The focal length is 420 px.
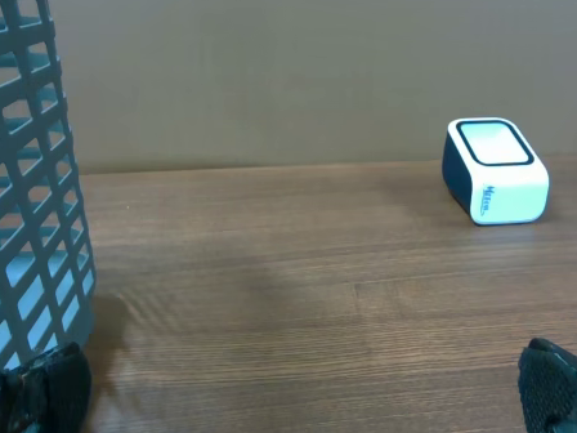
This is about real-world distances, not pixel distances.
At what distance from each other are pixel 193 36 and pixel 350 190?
285mm

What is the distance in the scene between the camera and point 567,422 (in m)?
0.072

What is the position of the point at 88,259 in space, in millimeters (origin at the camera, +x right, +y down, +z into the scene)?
(-154, 33, 328)

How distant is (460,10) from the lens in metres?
0.532

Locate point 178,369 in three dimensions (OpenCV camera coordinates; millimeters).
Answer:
(-80, 112, 310)

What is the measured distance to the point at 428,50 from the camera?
557 mm

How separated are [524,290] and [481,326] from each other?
7.0 centimetres

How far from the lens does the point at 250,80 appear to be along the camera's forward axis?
573 mm

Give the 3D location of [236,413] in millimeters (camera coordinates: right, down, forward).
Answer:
(-34, 129, 276)

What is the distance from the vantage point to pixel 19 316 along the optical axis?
22.5cm

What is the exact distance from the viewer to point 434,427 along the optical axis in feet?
0.848

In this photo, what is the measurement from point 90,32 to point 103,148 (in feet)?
0.516

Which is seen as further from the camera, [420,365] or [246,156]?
[246,156]

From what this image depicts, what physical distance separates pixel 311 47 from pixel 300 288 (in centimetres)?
33.6

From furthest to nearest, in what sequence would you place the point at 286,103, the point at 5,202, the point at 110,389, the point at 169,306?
1. the point at 286,103
2. the point at 169,306
3. the point at 110,389
4. the point at 5,202

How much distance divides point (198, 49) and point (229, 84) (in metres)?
0.058

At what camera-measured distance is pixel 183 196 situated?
1.818ft

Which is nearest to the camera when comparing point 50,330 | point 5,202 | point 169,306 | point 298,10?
point 5,202

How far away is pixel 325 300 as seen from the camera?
36.7cm

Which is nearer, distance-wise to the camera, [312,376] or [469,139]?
[312,376]

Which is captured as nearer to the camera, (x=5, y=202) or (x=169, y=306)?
(x=5, y=202)

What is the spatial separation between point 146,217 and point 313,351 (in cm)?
28.8

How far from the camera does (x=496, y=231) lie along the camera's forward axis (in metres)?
0.451
